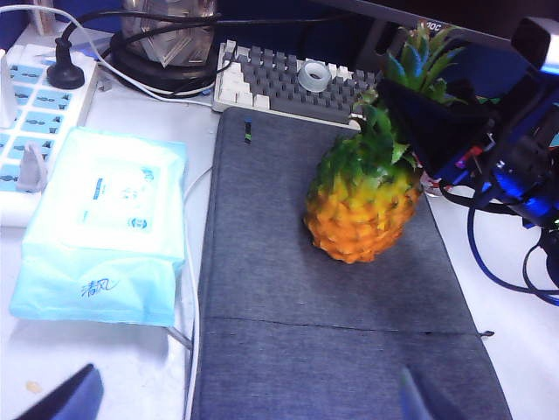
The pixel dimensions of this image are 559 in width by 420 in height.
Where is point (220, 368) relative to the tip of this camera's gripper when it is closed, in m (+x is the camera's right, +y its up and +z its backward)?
(-0.041, -0.082, -0.207)

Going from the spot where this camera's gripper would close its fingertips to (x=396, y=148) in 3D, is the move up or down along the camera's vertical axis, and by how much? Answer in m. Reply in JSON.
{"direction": "up", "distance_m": 0.088}

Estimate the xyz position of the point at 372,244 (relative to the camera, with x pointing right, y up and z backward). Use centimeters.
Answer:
(8.0, -3.1, -37.2)

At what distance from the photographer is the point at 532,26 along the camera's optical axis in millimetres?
283

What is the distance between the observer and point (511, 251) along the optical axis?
1.748 ft

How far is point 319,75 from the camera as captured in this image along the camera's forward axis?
1.969 ft

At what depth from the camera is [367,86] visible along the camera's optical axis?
631 millimetres

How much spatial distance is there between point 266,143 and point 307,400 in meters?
0.309

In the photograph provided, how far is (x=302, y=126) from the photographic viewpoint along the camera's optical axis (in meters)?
0.547

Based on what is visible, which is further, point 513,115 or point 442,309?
point 442,309

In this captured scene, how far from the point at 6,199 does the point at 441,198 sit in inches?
20.30

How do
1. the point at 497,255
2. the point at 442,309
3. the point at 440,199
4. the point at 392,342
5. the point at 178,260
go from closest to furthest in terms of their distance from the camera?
the point at 178,260 → the point at 392,342 → the point at 442,309 → the point at 497,255 → the point at 440,199

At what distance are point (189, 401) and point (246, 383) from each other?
43mm

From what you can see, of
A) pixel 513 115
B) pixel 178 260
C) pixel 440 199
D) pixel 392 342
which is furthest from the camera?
pixel 440 199

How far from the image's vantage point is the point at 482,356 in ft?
1.232

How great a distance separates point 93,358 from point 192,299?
88 millimetres

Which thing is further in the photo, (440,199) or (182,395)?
(440,199)

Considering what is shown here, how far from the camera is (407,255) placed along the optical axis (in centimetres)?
44.1

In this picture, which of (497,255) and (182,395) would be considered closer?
(182,395)

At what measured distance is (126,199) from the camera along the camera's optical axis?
35.0 cm

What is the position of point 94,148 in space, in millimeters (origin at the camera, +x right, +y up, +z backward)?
(-185, 60, -383)

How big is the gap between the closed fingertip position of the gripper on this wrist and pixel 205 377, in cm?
22.2

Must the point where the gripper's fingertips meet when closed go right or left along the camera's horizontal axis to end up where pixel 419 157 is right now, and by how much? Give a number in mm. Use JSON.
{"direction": "right", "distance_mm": 112}

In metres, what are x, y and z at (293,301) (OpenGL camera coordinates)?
(0.006, -0.082, -0.360)

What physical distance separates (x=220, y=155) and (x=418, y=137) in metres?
0.245

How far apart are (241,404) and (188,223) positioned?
0.628 feet

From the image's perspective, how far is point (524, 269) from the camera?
0.507m
